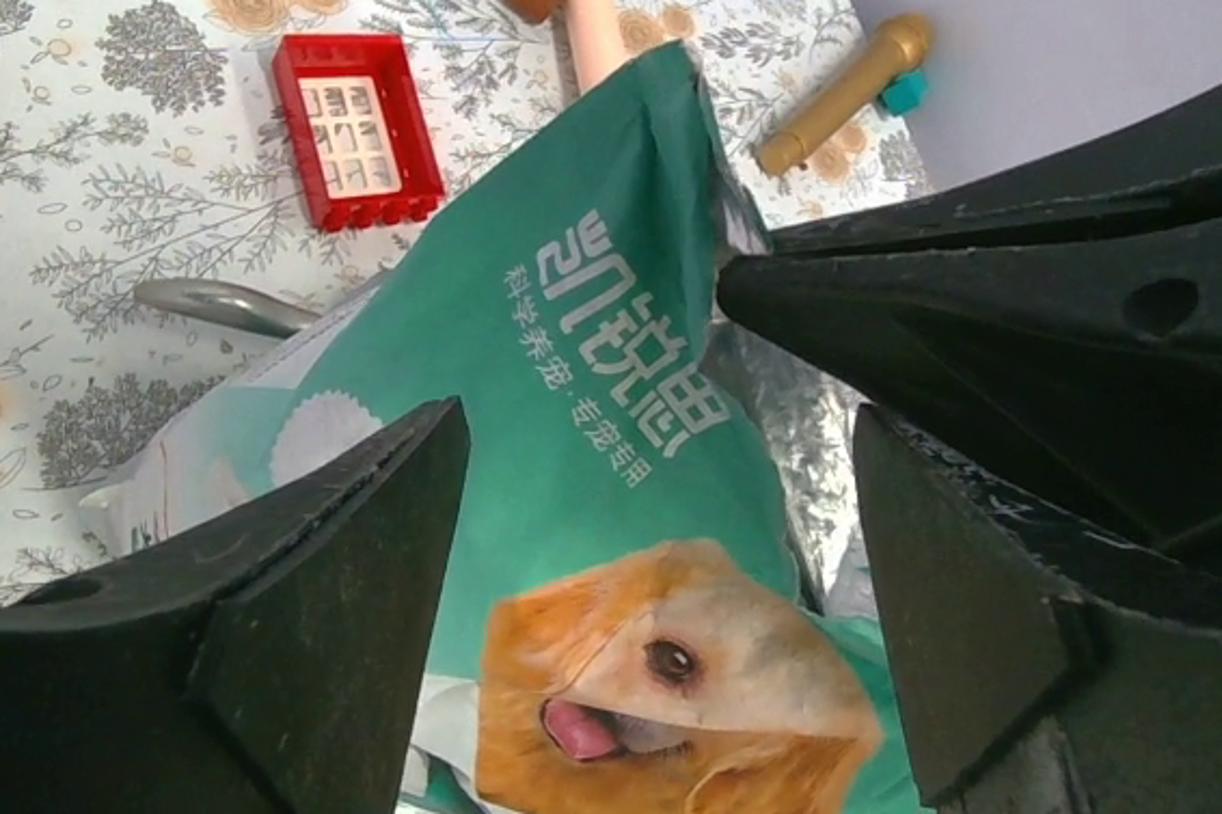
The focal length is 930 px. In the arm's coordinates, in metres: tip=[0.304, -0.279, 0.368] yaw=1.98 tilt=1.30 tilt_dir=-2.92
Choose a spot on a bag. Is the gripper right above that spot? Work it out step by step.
Bag: pixel (594, 359)
Where the gripper would land: (231, 578)
Offset right in the image ≈ 0.010 m
Offset up in the image ≈ 0.022 m
Image right, in the arm's axes = (cos(yaw), sin(yaw)) = (cos(1.98), sin(1.98)) = (-0.398, 0.917)
Image up, in the arm's axes = (-sin(yaw), cos(yaw)) = (-0.917, -0.398)
Move = offset right × image right + offset up × image up = 0.010 × (-0.398, 0.917) + 0.022 × (-0.917, -0.398) = (-0.024, 0.000) m
New position = tip + move = (0.304, -0.279) + (-0.024, 0.000) = (0.280, -0.279) m
Distance to move = √((-0.024)² + 0.000²) = 0.024 m
Lined up (within 0.02 m)? 0.024 ≥ 0.02, so no
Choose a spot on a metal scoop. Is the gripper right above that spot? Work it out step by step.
Metal scoop: pixel (227, 303)
Where the gripper would land: (231, 578)
Offset right in the image ≈ -0.028 m
Offset up in the image ≈ 0.114 m
Image right, in the arm's axes = (cos(yaw), sin(yaw)) = (cos(1.98), sin(1.98)) = (-0.398, 0.917)
Image up, in the arm's axes = (-sin(yaw), cos(yaw)) = (-0.917, -0.398)
Move = offset right × image right + offset up × image up = -0.028 × (-0.398, 0.917) + 0.114 × (-0.917, -0.398) = (-0.093, -0.071) m
New position = tip + move = (0.304, -0.279) + (-0.093, -0.071) = (0.211, -0.350) m
Distance to move = √((-0.093)² + (-0.071)²) = 0.117 m
Lined up (within 0.02 m)? 0.117 ≥ 0.02, so no
